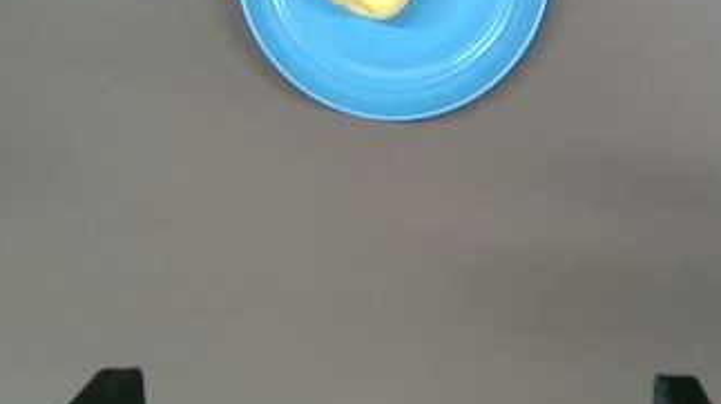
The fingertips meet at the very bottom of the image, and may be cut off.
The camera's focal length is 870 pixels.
- Please report the distance between the fingertips and the plate at pixel (416, 65). Use centimeters. Return JSON.
- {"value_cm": 40.8}
